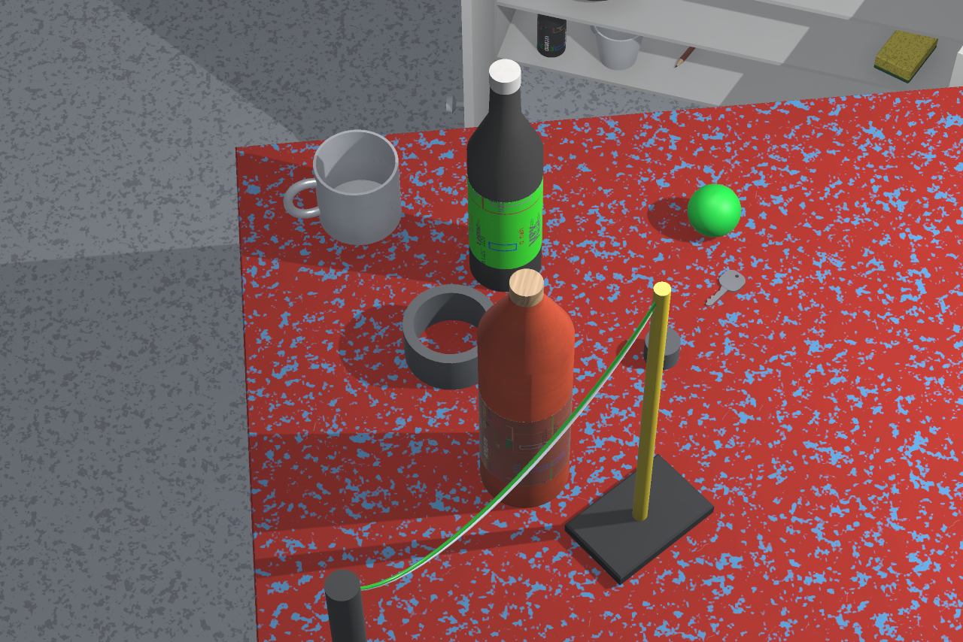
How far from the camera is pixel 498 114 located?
2.023 meters

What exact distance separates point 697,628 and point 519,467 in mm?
224

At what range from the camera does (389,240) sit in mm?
2257

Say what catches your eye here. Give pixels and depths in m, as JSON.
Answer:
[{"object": "key", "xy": [727, 285], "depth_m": 2.214}, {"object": "ball", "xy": [714, 210], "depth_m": 2.212}]

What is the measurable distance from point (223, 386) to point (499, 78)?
4.494 ft

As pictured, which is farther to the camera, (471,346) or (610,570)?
(471,346)

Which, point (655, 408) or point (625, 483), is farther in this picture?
point (625, 483)

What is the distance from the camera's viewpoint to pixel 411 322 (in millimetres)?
2136

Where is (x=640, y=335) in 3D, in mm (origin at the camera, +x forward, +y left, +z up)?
(2182, -164, -15)

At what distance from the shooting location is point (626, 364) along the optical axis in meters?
2.161

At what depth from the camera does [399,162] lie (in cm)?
231.9

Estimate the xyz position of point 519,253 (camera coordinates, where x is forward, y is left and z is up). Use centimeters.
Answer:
(216.6, -3.9, 6.9)

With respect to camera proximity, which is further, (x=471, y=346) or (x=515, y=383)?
(x=471, y=346)

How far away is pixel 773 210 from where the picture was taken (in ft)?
7.466

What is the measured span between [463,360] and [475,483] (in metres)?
0.124

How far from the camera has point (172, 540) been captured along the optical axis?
121.87 inches

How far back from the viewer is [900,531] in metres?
2.045

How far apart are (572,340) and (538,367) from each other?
0.044 metres
